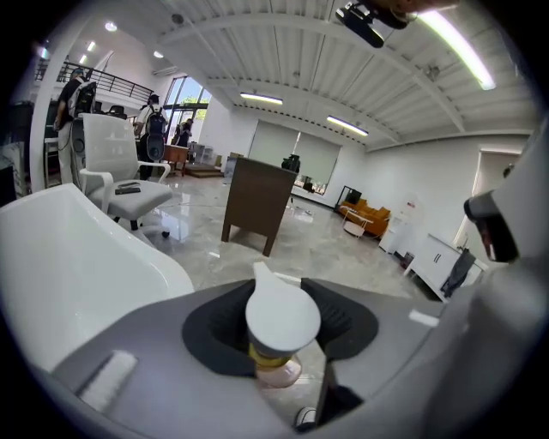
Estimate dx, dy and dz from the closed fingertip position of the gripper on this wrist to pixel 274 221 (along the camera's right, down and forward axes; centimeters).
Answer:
(-2.9, -2.6, 90.0)

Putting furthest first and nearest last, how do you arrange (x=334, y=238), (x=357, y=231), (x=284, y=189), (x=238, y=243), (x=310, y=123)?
1. (x=310, y=123)
2. (x=357, y=231)
3. (x=334, y=238)
4. (x=238, y=243)
5. (x=284, y=189)

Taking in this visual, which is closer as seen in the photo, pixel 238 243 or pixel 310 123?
pixel 238 243

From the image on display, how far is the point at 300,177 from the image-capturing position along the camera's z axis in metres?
4.898

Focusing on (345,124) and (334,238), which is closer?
(334,238)

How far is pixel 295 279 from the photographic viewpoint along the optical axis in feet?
3.147

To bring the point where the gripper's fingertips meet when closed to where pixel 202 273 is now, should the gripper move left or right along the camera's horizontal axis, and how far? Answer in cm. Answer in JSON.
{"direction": "left", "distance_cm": 50.1}

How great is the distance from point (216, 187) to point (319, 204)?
3.762 meters

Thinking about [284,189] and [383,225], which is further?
[383,225]

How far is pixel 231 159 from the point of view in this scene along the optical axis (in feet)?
13.699

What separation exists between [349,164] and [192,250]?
539.8cm

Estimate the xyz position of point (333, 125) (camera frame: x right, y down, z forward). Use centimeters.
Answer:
(189.0, -315.6, 363.8)

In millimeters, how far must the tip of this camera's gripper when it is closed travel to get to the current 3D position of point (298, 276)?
993

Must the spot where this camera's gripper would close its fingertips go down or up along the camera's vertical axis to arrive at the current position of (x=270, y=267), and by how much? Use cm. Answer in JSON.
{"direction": "down", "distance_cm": 34.7}

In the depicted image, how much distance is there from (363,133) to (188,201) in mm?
4199

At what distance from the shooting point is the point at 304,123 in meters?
4.059

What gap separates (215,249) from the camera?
99.3 cm

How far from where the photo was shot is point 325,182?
481.6cm

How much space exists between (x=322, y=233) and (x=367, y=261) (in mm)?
817

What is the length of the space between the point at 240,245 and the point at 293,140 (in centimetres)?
466.1

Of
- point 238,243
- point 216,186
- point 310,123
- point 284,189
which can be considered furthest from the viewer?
point 310,123

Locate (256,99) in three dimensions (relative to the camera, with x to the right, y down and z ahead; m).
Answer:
(-0.666, -3.814, 3.261)

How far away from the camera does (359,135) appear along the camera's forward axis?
3.484 meters

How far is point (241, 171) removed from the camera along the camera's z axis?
2.957ft

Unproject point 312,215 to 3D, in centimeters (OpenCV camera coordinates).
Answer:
(83.4, -6.0, 300.9)

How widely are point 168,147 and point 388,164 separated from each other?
229.34 inches

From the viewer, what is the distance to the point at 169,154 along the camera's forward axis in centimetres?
221.6
